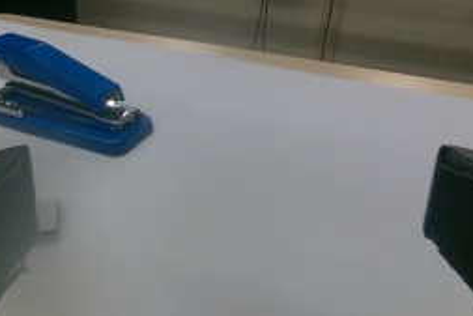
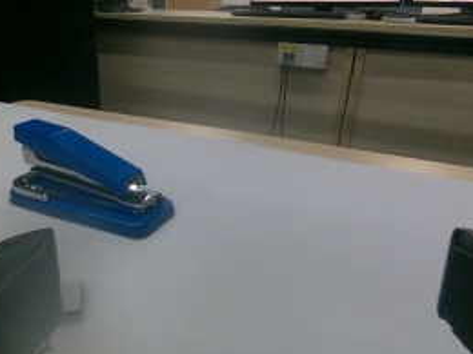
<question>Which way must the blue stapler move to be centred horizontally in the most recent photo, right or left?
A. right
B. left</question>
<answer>A</answer>
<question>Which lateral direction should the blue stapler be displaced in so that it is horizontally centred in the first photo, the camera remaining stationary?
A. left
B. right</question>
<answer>B</answer>
